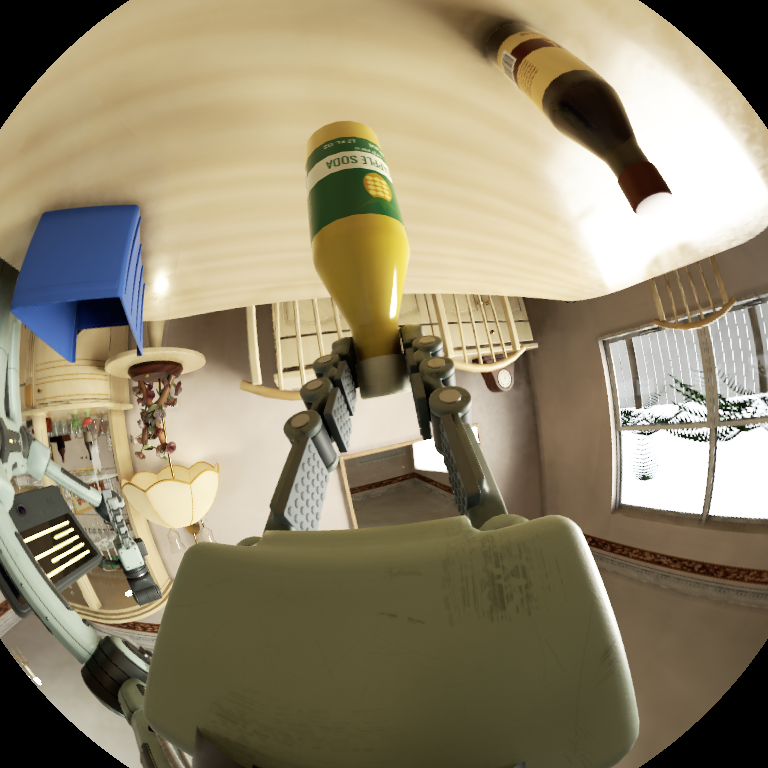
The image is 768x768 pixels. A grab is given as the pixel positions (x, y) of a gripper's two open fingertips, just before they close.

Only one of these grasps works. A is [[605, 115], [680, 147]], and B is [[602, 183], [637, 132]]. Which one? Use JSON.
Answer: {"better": "B", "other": "slips"}

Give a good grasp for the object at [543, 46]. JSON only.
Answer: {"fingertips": [[592, 174], [656, 137]]}

